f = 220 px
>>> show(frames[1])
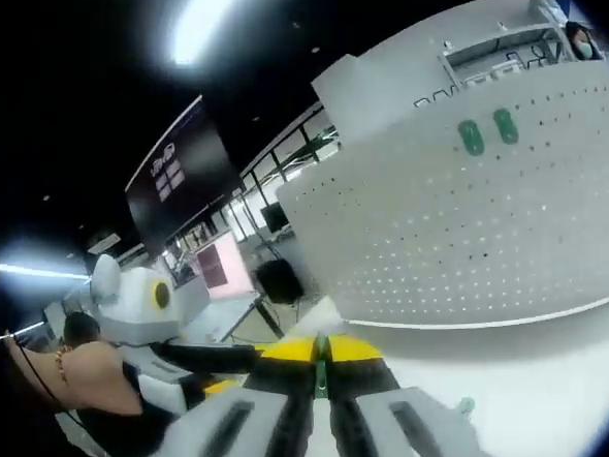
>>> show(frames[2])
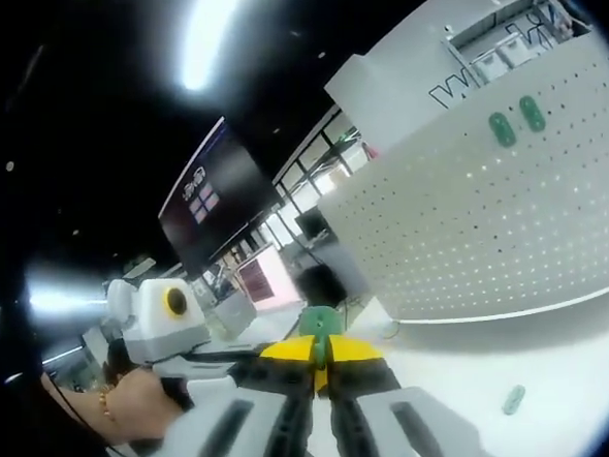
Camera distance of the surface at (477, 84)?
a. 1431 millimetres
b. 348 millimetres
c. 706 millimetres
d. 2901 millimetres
a
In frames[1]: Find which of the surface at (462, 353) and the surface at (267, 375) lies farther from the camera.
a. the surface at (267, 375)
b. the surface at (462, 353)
b
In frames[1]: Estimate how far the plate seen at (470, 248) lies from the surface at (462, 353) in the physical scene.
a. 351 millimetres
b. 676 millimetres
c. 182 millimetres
c
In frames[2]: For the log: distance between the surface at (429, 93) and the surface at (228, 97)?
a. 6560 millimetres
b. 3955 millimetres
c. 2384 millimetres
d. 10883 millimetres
c
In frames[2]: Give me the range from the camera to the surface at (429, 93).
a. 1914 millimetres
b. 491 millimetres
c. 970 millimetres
a
